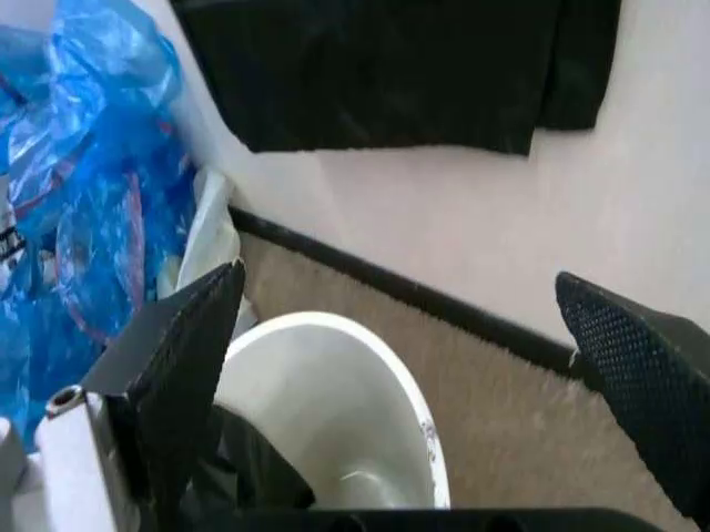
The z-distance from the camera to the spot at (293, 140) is 41 cm.
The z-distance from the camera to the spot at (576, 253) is 40 cm.
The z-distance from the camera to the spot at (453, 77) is 31 cm.
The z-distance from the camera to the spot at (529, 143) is 33 cm.
